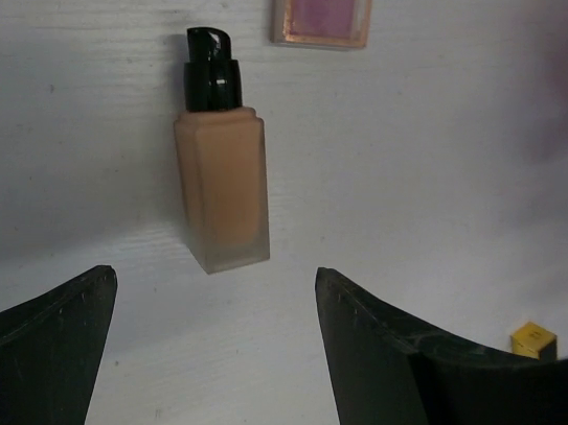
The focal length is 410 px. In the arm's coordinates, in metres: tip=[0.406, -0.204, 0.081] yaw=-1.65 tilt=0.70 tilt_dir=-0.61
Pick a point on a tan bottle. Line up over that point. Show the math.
Tan bottle: at (221, 185)
Where the gripper would land: (171, 232)
Error right in the picture: about 0.014 m
Error up in the picture: about 0.028 m
Picture right, in the arm's axes = (cos(yaw), sin(yaw)) = (cos(-1.65), sin(-1.65)) = (-0.079, -0.997)
Picture up, in the arm's axes = (-sin(yaw), cos(yaw)) = (0.997, -0.079)
Move = error right * picture right + error up * picture up = 0.014 * (-0.079, -0.997) + 0.028 * (0.997, -0.079) = (0.027, -0.016) m
Target = tip + move = (0.406, -0.204) + (0.027, -0.016) = (0.433, -0.220) m
Length of the move = sqrt(0.027^2 + (-0.016)^2) = 0.031 m
Lined up before the move (within 0.02 m)? 0.031 >= 0.02, so no
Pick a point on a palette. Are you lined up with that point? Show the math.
Palette: at (324, 9)
Where the gripper would land: (171, 232)
Error right in the picture: about 0.070 m
Error up in the picture: about 0.102 m
Picture right, in the arm's axes = (cos(yaw), sin(yaw)) = (cos(-1.65), sin(-1.65)) = (-0.079, -0.997)
Picture up, in the arm's axes = (-sin(yaw), cos(yaw)) = (0.997, -0.079)
Move = error right * picture right + error up * picture up = 0.070 * (-0.079, -0.997) + 0.102 * (0.997, -0.079) = (0.096, -0.078) m
Target = tip + move = (0.406, -0.204) + (0.096, -0.078) = (0.502, -0.282) m
Length of the move = sqrt(0.096^2 + (-0.078)^2) = 0.124 m
Lined up (within 0.02 m)? 0.124 >= 0.02, so no
